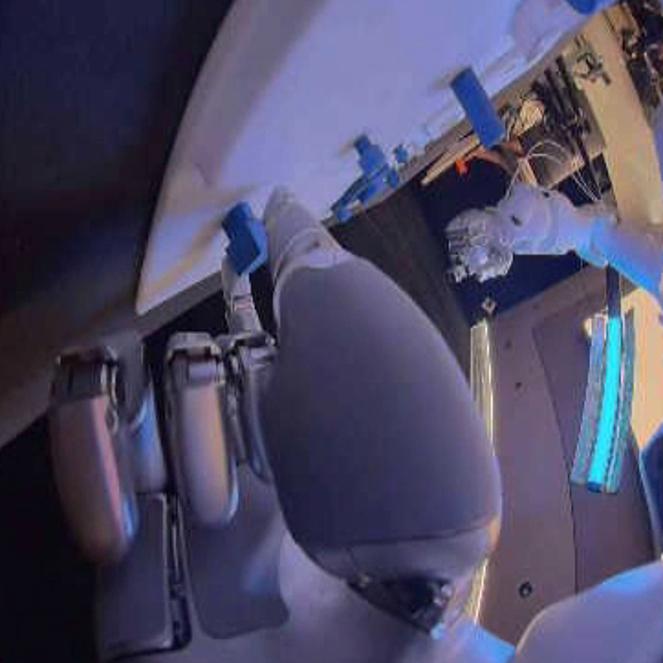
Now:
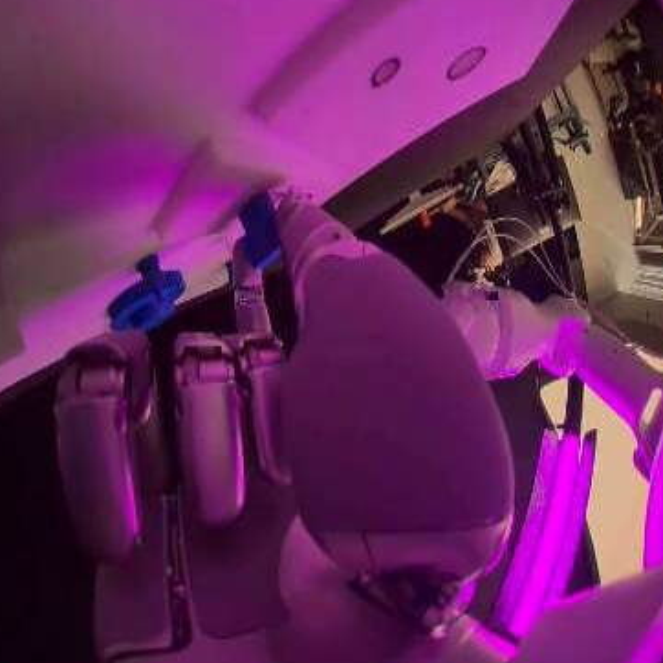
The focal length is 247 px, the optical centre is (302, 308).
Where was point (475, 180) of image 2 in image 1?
[506, 120]
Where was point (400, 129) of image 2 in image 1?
[495, 86]
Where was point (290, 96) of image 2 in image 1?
[488, 76]
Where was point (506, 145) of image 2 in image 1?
[534, 85]
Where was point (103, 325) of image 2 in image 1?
[330, 205]
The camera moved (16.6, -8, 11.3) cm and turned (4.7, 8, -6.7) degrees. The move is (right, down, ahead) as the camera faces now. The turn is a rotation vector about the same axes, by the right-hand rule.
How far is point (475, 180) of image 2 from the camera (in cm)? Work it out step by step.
Match in image 1: (506, 120)
Lens distortion: too large to triangulate
Depth ≈ 100.8 cm
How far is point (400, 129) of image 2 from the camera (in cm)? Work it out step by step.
Match in image 1: (495, 86)
Lens distortion: too large to triangulate
Depth ≈ 13.8 cm
